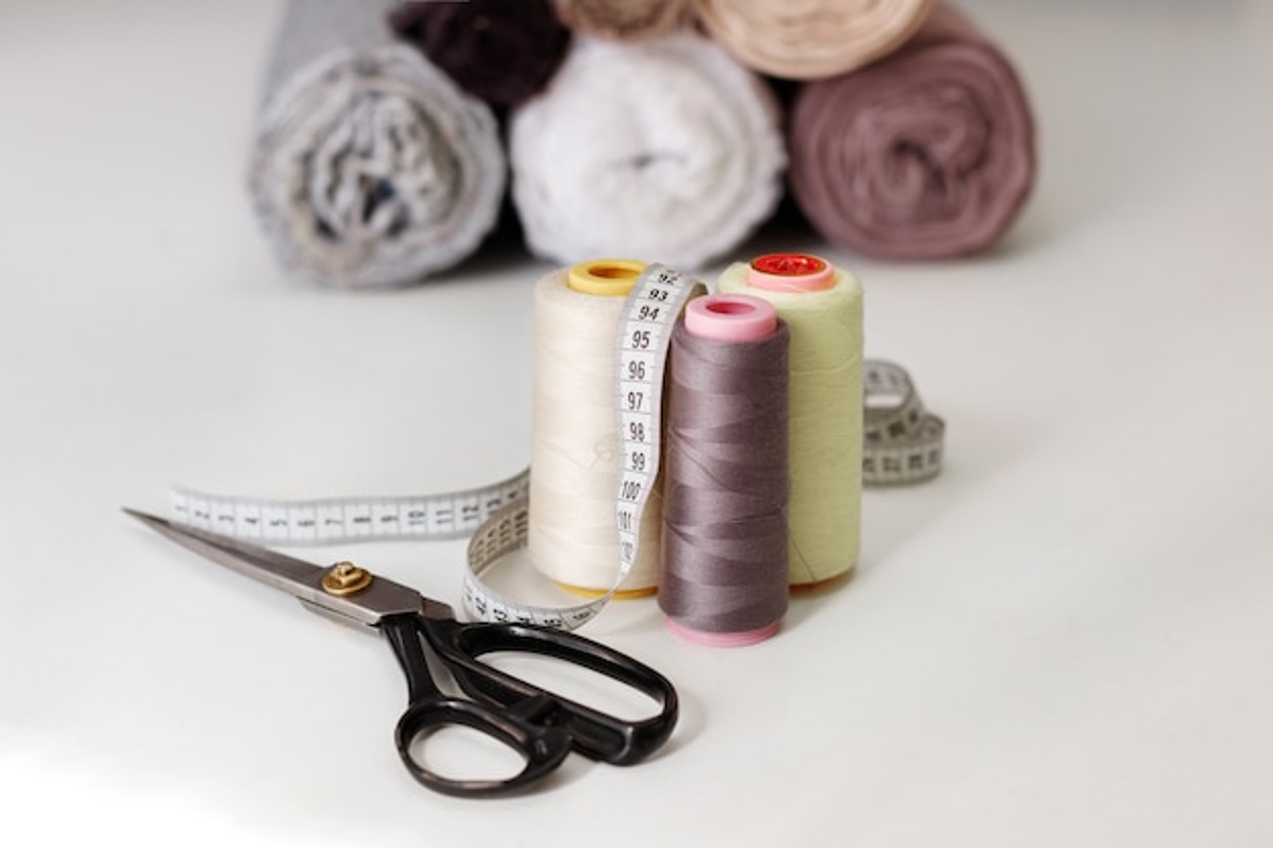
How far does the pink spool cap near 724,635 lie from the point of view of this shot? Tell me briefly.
Roughly 36.3 in from the viewpoint.

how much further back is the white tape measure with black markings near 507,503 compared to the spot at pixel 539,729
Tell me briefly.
6.7 in.

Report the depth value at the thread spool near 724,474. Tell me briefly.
It's roughly 35.7 in from the lens.

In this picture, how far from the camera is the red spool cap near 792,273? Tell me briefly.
The camera is 37.4 in from the red spool cap near 792,273.

